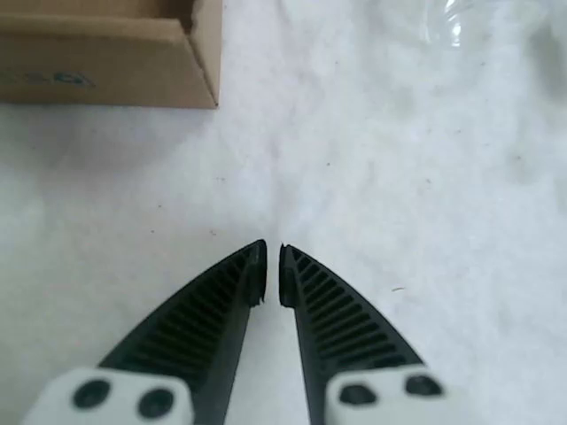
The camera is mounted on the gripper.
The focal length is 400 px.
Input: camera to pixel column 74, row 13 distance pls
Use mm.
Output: About 145mm from the camera.
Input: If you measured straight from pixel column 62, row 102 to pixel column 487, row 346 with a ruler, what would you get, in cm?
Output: Looks like 18.2cm.
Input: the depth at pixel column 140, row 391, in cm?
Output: Around 7.2cm.
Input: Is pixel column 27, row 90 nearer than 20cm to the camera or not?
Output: Yes.
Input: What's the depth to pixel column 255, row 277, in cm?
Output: Close to 12.3cm.
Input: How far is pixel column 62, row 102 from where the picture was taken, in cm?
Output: Looks like 14.3cm.
